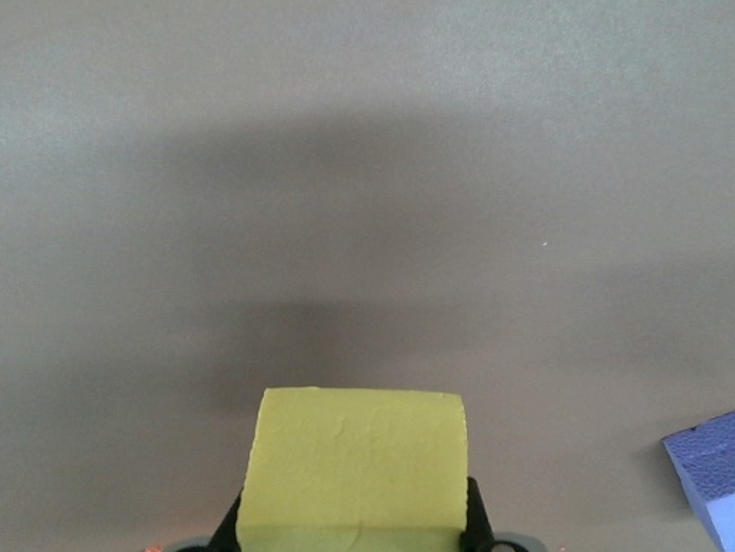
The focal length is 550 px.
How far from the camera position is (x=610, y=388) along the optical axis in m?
0.316

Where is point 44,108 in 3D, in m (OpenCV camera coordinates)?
(-0.173, -0.090, 0.305)

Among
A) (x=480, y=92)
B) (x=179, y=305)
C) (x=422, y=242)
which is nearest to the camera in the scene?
(x=480, y=92)

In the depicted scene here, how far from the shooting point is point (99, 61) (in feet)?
0.967

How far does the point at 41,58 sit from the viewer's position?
298 mm

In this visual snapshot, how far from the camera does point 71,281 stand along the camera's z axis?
13.20 inches

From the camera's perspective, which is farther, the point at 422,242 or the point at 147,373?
the point at 147,373

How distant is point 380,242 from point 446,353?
7.8 centimetres

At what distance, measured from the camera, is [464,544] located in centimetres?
11.9

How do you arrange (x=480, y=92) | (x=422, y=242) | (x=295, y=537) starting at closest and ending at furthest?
(x=295, y=537) → (x=480, y=92) → (x=422, y=242)

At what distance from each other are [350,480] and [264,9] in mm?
240

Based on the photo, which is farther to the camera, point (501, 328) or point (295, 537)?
point (501, 328)

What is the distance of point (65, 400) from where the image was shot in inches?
14.24

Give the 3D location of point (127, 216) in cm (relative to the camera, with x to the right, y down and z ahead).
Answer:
(-13.6, -3.3, 31.9)

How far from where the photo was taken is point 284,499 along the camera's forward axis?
121 mm

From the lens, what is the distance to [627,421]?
32.2cm

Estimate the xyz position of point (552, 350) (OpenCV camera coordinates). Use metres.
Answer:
(0.109, 0.044, 0.314)

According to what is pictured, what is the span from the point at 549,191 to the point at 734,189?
9.6 cm

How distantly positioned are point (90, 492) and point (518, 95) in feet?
1.240

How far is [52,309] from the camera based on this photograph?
343mm

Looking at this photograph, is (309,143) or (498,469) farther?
(498,469)

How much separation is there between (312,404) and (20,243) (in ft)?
0.900

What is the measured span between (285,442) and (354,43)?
0.213 metres
